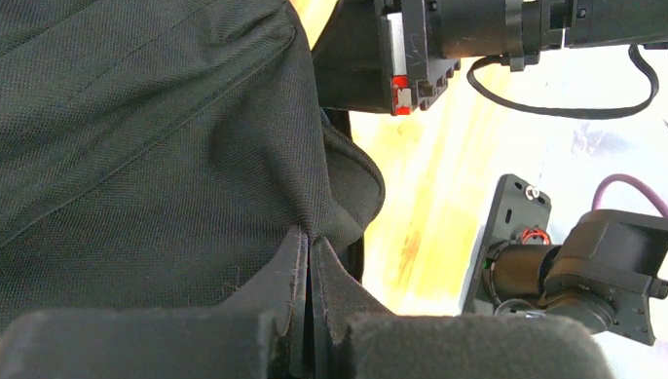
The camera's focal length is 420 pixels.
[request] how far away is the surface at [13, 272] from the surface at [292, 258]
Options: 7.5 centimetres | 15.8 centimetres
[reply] 15.8 centimetres
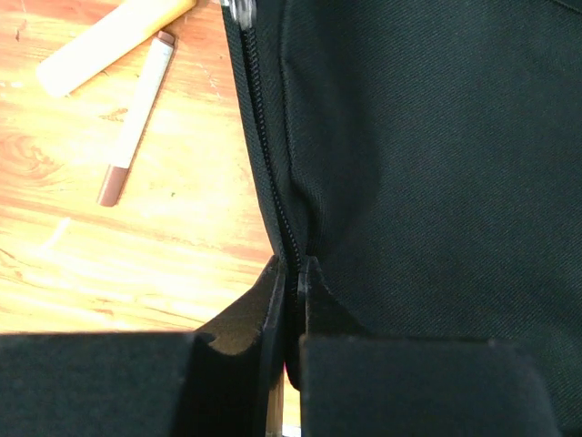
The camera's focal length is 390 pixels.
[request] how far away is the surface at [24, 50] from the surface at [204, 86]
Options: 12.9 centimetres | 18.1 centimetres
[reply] 12.9 centimetres
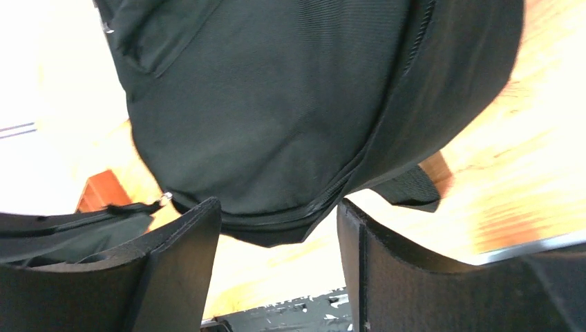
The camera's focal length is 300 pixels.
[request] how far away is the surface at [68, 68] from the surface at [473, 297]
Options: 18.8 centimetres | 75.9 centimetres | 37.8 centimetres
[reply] 75.9 centimetres
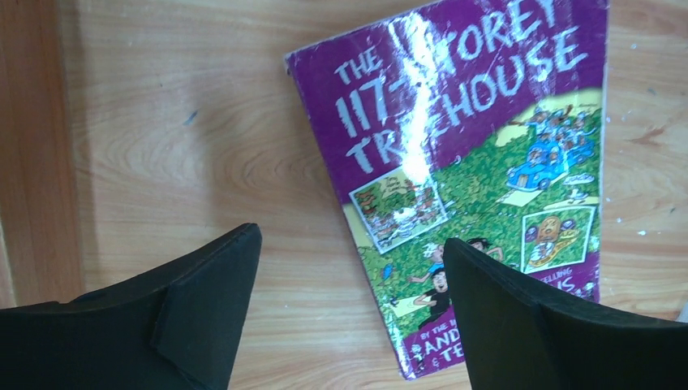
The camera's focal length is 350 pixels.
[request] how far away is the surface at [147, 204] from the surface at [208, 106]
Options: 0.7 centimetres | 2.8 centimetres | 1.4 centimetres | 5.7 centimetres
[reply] 5.7 centimetres
